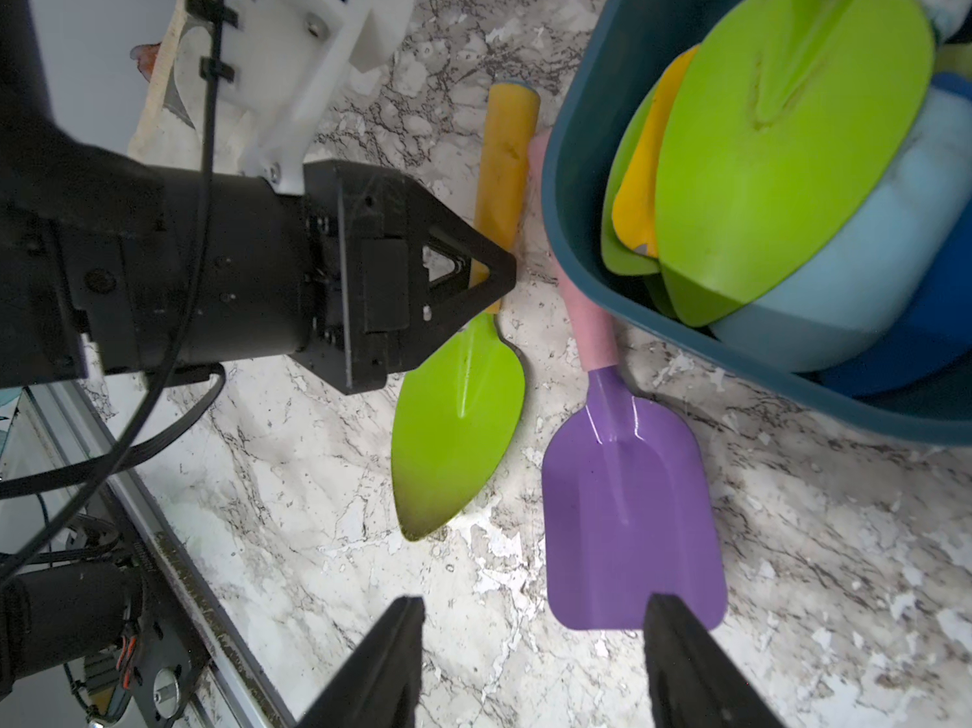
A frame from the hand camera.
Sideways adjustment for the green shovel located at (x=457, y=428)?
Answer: 3 cm to the left.
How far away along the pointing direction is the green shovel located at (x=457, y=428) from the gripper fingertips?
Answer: 13 cm.
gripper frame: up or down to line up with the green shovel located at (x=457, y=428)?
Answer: Down.
